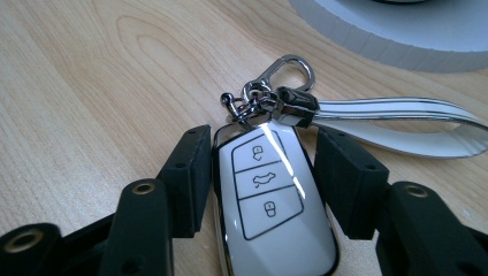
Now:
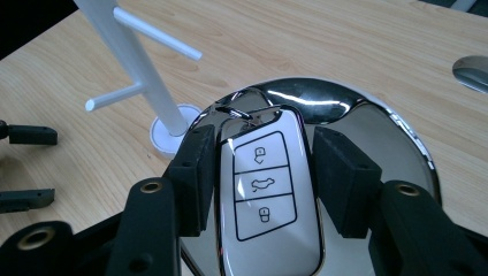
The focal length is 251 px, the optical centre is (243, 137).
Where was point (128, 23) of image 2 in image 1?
out of view
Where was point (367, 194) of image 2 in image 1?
on the gripper
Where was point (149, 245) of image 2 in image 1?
on the gripper
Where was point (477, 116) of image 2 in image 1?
out of view
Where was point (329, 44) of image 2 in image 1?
out of view
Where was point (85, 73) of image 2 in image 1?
out of view
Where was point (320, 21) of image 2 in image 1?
out of view
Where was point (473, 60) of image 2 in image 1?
out of view
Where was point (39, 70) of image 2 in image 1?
out of view
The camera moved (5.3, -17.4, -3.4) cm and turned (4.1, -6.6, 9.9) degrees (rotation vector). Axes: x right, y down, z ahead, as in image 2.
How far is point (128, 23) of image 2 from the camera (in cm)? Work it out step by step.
Match in image 1: out of view, so can't triangulate
Depth by eye ~ 14.2 cm
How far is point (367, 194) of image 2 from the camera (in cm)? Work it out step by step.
Match in image 1: it moves with the camera, so can't triangulate
Depth by eye ~ 7.3 cm
